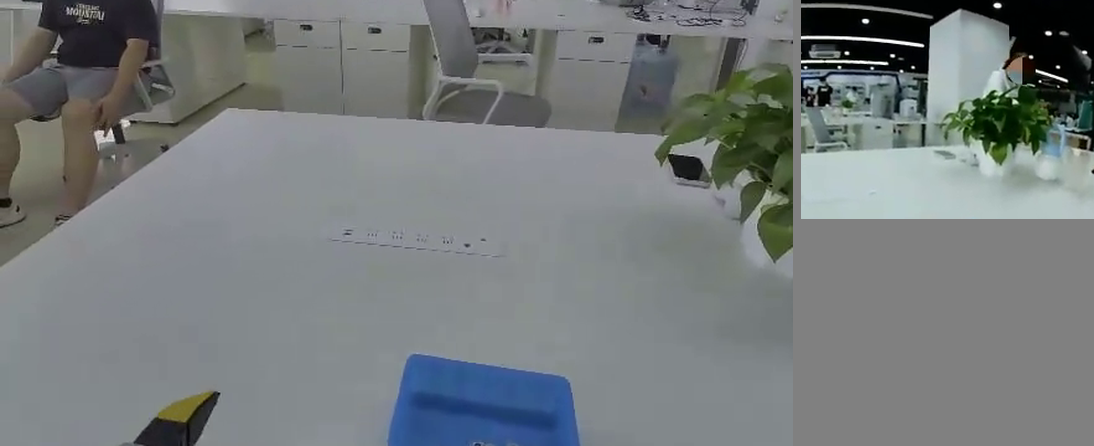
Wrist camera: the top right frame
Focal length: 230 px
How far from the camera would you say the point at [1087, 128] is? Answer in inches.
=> The camera sees the point at [1087, 128] at a depth of 67.8 in.
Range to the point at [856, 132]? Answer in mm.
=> Seen from the camera, the point at [856, 132] lies at a depth of 2677 mm.
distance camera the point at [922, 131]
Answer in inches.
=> The range from the camera to the point at [922, 131] is 161.9 in.
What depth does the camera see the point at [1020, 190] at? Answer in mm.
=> The point at [1020, 190] lies at roughly 676 mm from the camera.
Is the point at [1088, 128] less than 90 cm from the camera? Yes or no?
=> no
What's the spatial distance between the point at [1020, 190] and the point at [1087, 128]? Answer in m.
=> The Euclidean distance from the point at [1020, 190] to the point at [1087, 128] measures 1.434 m.
